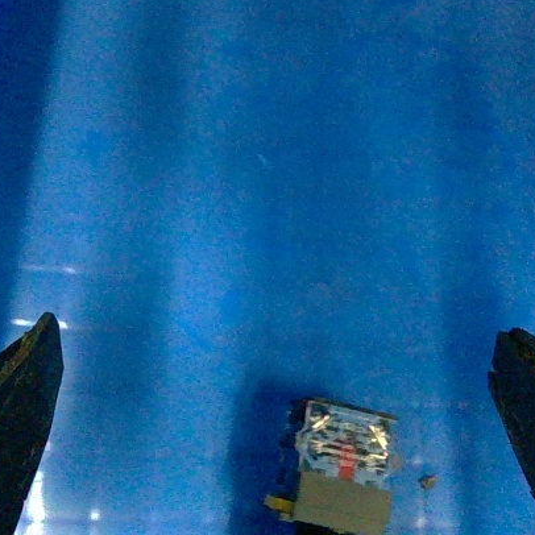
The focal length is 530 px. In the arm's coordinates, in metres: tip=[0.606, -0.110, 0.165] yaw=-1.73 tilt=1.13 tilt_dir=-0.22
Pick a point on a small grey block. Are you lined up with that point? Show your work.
Small grey block: pixel (336, 485)
Spot straight below the gripper: (208, 462)
Error right in the picture ≈ 0.038 m
Error up in the picture ≈ -0.012 m
Picture right, in the arm's axes = (cos(yaw), sin(yaw)) = (cos(-1.73), sin(-1.73)) = (-0.159, -0.987)
Picture up, in the arm's axes = (-sin(yaw), cos(yaw)) = (0.987, -0.159)
Move = error right × picture right + error up × picture up = 0.038 × (-0.159, -0.987) + (-0.012) × (0.987, -0.159) = (-0.018, -0.036) m
Target = tip + move = (0.606, -0.110) + (-0.018, -0.036) = (0.588, -0.146) m
Length of the move = √((-0.018)² + (-0.036)²) = 0.040 m
Lined up (within 0.02 m)? 0.040 ≥ 0.02, so no
